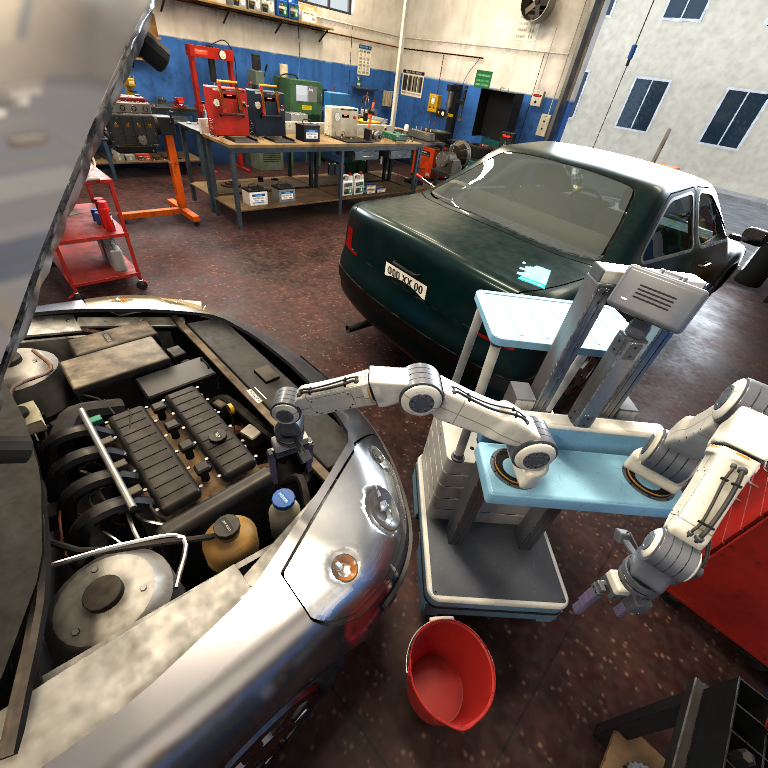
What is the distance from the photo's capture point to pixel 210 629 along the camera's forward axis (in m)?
0.72

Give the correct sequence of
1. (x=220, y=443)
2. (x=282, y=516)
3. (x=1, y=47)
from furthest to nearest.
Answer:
(x=220, y=443), (x=282, y=516), (x=1, y=47)

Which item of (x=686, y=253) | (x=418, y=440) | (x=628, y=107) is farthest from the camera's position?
(x=628, y=107)

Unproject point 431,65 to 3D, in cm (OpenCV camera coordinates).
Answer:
(97.7, -654.9, 772.9)

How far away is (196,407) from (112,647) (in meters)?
0.72

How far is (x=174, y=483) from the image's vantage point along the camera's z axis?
104.5cm

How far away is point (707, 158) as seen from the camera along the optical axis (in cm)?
1171.3

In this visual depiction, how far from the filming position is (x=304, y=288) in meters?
3.57

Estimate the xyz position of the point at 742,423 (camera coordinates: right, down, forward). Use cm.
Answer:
(58.7, 6.5, 61.5)

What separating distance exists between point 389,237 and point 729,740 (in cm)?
222.6

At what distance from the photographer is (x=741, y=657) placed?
1556 millimetres

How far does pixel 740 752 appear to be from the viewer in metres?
0.73

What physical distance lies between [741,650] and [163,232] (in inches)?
214.87

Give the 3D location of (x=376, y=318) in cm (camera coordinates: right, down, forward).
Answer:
(-4.9, -42.9, 246.0)

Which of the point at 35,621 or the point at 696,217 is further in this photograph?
the point at 696,217

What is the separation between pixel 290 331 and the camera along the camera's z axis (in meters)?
2.99

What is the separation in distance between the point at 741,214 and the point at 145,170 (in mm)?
13239

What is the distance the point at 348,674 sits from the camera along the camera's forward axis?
136.1 cm

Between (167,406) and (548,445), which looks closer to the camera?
(548,445)

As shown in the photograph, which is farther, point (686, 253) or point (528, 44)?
point (528, 44)

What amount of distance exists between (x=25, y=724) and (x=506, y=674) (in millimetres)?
1437

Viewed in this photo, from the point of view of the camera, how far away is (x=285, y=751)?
1.19 metres

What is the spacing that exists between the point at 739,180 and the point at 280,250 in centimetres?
1472.8
